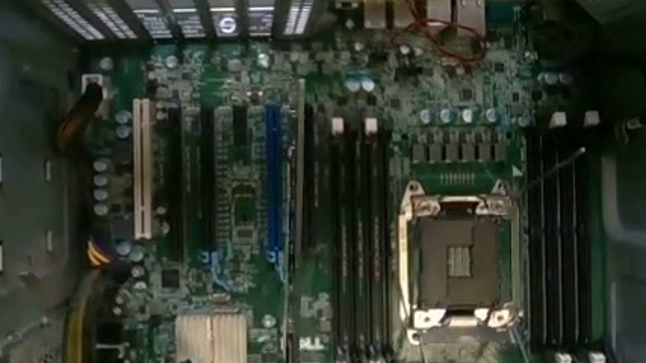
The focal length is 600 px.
1. How far away from the viewer does the CPU socket at pixel (460, 256) sit?
377 millimetres
2. Is the CPU socket at pixel (460, 256) more than 33 millimetres wide, edge to edge? Answer yes or no.
yes
